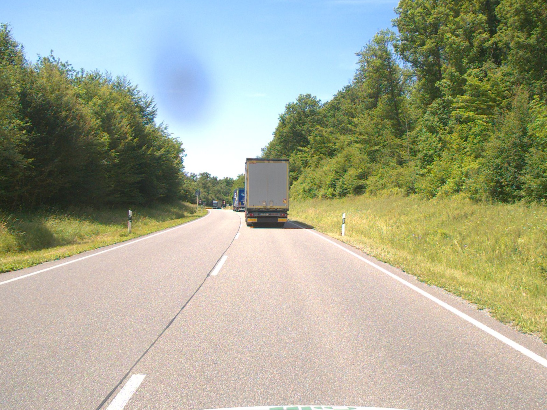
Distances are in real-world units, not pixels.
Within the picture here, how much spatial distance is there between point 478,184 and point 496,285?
17654 mm

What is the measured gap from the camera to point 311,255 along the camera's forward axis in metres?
16.1

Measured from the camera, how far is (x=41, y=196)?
33.3 metres

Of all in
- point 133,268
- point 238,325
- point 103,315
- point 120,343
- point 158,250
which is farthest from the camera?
point 158,250

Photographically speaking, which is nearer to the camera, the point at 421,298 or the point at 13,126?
the point at 421,298

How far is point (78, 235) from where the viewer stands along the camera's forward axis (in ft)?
82.3

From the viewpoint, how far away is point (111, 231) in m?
27.4

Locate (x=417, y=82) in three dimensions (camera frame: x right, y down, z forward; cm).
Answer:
(1415, -1145, 5390)

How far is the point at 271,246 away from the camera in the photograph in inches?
758

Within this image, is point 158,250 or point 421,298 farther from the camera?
point 158,250

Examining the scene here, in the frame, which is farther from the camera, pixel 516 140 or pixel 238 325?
pixel 516 140

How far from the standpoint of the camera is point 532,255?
1353 cm

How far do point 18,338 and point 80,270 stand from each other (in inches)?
251

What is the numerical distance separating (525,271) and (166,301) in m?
8.07

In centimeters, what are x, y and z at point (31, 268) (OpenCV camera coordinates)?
(-555, 140, 1279)

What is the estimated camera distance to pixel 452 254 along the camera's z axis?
1549 cm

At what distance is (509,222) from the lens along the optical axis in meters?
18.7

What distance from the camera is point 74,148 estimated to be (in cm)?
3042

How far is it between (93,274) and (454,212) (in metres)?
18.6

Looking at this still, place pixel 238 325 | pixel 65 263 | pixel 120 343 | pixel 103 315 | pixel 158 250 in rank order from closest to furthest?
pixel 120 343 → pixel 238 325 → pixel 103 315 → pixel 65 263 → pixel 158 250

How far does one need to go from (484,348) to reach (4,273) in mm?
10043

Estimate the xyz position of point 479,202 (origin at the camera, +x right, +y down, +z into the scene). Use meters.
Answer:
(9.80, -0.13, 26.10)

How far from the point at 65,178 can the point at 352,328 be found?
1110 inches
